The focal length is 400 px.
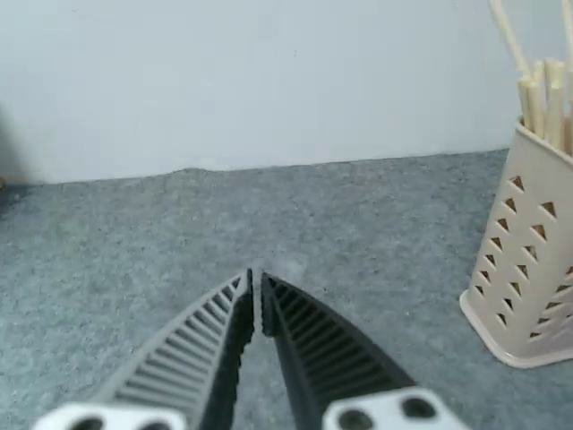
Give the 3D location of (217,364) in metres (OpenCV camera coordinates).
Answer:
(-0.015, 0.032, 0.087)

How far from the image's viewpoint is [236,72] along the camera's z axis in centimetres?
44.0

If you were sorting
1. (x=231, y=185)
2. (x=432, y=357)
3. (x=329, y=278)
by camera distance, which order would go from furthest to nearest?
(x=231, y=185) > (x=329, y=278) > (x=432, y=357)

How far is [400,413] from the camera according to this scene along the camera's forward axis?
0.072 metres

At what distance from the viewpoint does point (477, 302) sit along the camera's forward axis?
1.007 feet

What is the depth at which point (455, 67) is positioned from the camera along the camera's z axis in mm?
457

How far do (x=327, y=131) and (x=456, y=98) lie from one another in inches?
6.12

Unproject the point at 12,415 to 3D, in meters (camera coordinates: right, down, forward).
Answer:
(-0.183, 0.134, 0.269)

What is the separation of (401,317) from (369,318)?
0.025 meters

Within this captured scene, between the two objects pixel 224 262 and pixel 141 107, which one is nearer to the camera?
pixel 224 262

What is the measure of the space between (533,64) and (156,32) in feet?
1.352

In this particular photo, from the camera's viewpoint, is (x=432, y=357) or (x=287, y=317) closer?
(x=287, y=317)

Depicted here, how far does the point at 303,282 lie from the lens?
35.1 centimetres

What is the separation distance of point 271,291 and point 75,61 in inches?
15.65

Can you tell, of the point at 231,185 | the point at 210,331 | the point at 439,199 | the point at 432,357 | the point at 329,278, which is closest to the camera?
the point at 210,331

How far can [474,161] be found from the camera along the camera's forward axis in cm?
49.3

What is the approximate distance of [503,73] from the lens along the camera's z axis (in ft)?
1.527

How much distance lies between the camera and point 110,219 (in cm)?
43.7

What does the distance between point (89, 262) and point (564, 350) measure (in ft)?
1.284

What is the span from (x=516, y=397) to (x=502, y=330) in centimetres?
4.3

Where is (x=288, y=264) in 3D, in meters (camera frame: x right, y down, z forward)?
(0.003, 0.045, 0.370)

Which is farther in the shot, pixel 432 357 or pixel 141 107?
pixel 141 107

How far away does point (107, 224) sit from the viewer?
0.430m
